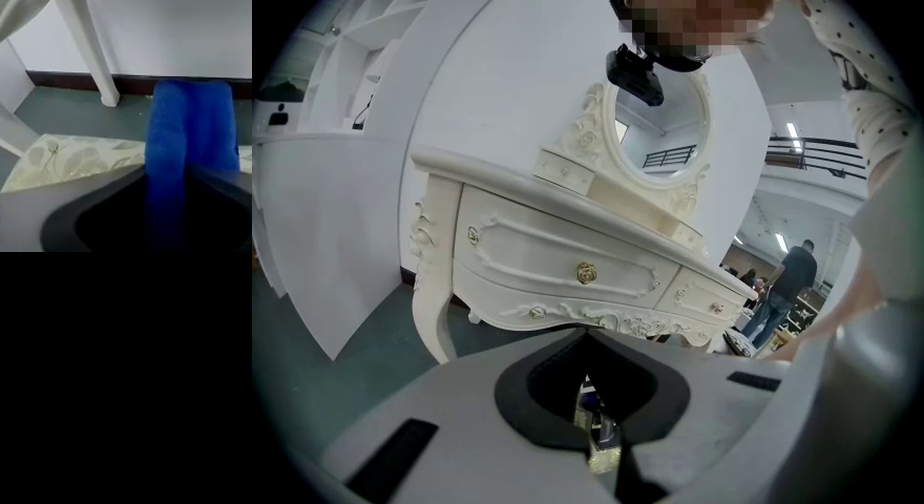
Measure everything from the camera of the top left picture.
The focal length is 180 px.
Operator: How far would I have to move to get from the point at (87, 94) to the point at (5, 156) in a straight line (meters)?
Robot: 0.446 meters
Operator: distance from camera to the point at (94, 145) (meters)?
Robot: 0.159 meters
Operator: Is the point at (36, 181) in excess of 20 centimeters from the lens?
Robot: no
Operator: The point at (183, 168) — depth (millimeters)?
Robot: 103 millimeters
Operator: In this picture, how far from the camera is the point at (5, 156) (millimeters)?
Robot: 776 millimeters
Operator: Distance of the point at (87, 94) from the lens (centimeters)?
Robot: 84.8 centimeters
